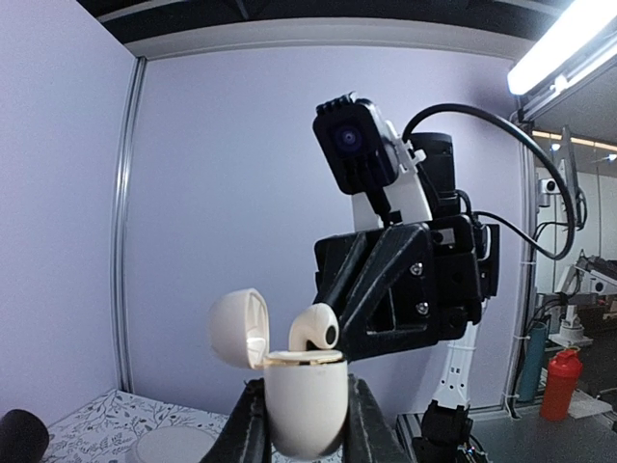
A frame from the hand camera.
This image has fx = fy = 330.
> Let me know whether pixel column 245, row 265 is farther from the camera than 1000 mm.
no
> Compare pixel column 149, row 312 with pixel column 459, row 398: which one is closer to the camera?
pixel column 459, row 398
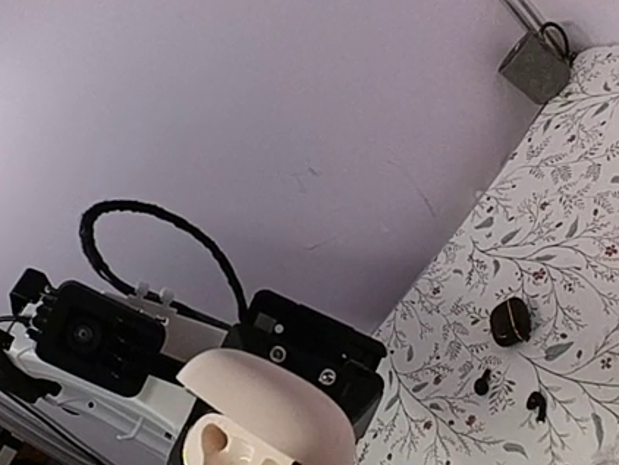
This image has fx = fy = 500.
> Let me know whether pixel column 361, row 367 is farther from the camera than 100 mm.
yes
> Compare pixel column 37, row 147 with pixel column 352, row 198: which one is closer to the camera?
pixel column 37, row 147
